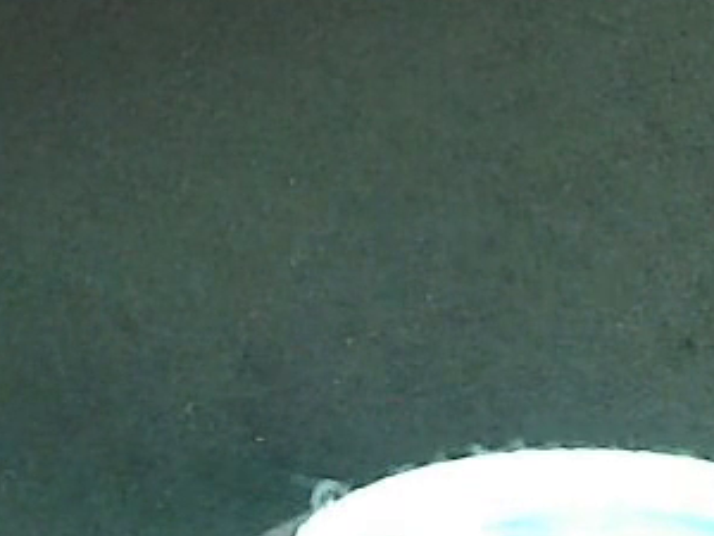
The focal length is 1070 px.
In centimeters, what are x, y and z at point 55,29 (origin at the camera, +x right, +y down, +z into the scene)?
(-6.9, -5.4, 26.1)

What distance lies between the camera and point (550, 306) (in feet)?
0.791

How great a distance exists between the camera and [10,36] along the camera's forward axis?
261mm

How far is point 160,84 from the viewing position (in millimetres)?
257

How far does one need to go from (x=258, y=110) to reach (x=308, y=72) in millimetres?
14

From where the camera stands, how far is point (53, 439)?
0.249 meters

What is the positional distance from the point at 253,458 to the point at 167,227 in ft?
0.185

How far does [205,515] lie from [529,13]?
0.136 metres

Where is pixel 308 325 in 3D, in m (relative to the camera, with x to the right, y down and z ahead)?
(-0.011, 0.013, 0.246)

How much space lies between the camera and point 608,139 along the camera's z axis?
245mm

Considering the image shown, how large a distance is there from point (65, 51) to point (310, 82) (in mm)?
57

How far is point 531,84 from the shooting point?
24.8cm

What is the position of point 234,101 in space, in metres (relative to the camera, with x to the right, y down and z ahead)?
(-0.028, -0.038, 0.255)

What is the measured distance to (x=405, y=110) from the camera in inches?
9.86

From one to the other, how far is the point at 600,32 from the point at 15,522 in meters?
0.174

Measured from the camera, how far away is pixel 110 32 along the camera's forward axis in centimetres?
25.9

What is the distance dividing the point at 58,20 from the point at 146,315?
2.79 inches

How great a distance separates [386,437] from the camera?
241mm
